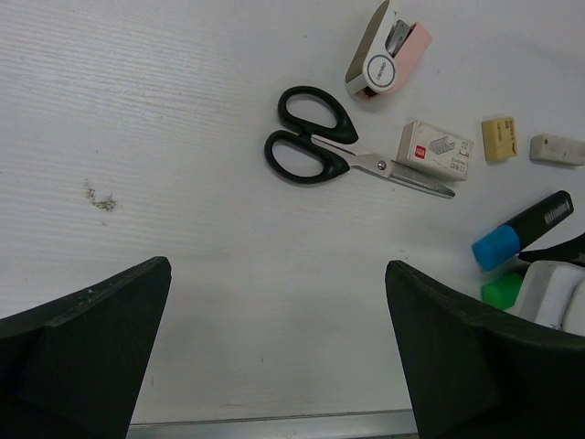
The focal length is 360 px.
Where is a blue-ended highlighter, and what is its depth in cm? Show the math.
Position in the image: (518, 232)
Opposite edges: (515, 216), (532, 242)
Apparent size = √((532 − 515)² + (242 − 216)²) = 31 px
Real size ≈ 2.6 cm
Depth = focal length × real size ÷ apparent size = 360 × 2.6 ÷ 31 = 30.2 cm
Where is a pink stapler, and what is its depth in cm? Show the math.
Position in the image: (393, 46)
Opposite edges: (359, 96), (405, 23)
Apparent size = √((405 − 359)² + (96 − 23)²) = 86 px
Real size ≈ 5.7 cm
Depth = focal length × real size ÷ apparent size = 360 × 5.7 ÷ 86 = 23.9 cm
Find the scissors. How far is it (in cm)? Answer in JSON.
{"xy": [334, 146], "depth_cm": 24.7}
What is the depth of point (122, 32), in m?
0.21
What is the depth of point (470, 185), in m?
0.29
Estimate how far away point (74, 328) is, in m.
0.09
